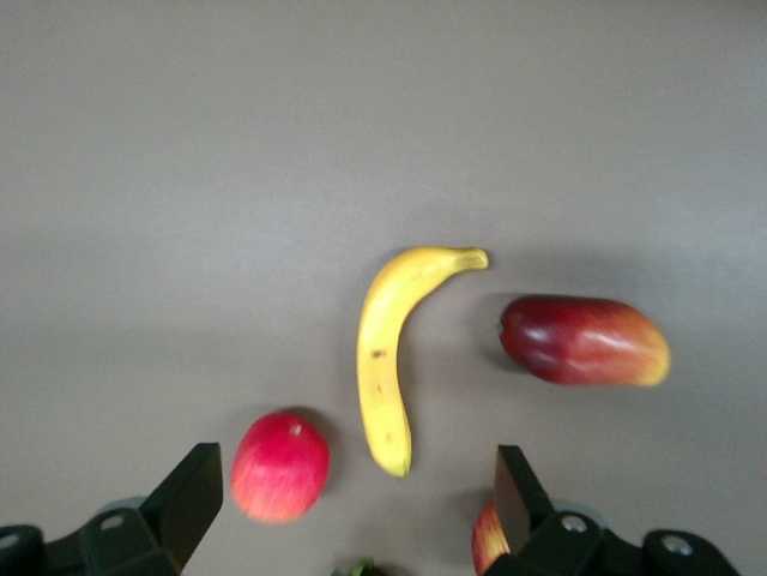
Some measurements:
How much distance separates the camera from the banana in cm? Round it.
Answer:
about 35 cm
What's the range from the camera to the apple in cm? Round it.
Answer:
about 35 cm
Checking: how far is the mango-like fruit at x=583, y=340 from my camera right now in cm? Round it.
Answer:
about 32 cm
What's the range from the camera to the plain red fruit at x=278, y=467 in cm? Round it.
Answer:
about 34 cm
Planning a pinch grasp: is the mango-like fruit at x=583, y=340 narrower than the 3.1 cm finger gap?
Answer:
no
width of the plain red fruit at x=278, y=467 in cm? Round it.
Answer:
about 7 cm
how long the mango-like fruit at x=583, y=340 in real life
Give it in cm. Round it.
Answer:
about 12 cm
